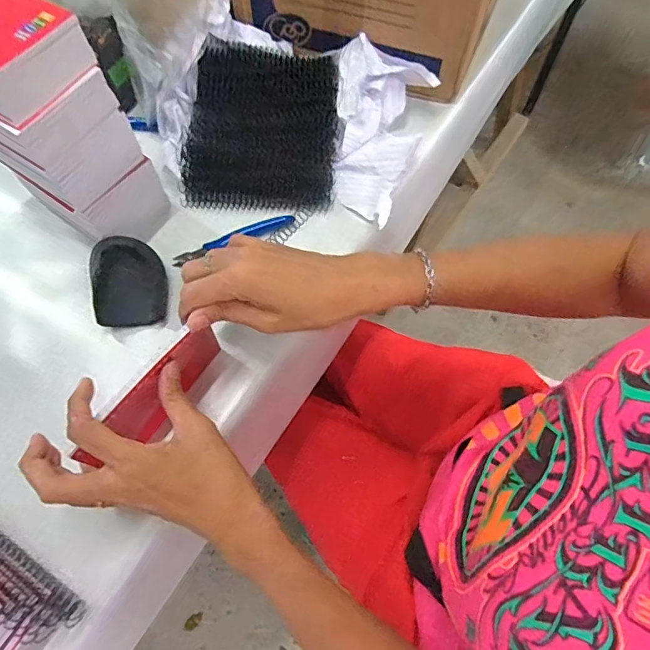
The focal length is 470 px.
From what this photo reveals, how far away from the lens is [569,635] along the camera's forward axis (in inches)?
8.29

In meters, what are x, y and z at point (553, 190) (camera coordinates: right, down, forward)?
(0.678, -0.400, 1.397)

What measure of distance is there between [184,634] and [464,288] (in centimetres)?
97.1

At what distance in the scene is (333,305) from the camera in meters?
0.330

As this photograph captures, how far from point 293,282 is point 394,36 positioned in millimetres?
341

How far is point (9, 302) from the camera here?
0.459 meters

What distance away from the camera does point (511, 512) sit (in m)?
0.286

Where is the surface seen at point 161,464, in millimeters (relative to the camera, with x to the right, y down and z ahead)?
(-107, 92, 309)

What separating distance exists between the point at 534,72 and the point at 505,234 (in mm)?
436

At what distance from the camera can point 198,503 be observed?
0.304m

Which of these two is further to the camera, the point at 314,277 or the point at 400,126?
the point at 400,126

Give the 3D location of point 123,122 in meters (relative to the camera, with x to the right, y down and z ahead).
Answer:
(-0.166, -0.167, 0.390)

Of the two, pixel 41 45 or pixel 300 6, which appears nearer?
pixel 41 45

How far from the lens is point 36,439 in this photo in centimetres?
31.6

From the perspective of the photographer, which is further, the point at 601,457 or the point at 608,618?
the point at 601,457

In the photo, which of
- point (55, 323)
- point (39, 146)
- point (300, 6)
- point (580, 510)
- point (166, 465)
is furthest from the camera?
point (300, 6)

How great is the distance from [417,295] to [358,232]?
0.530 feet

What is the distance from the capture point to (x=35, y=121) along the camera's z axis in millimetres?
332

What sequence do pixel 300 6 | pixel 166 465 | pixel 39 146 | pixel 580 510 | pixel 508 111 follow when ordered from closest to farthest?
pixel 580 510 → pixel 166 465 → pixel 39 146 → pixel 300 6 → pixel 508 111

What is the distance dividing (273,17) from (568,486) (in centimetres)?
55.1

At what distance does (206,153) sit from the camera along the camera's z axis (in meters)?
0.492

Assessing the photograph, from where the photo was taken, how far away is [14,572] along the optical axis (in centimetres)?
31.8

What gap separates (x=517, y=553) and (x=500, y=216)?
1.248 meters
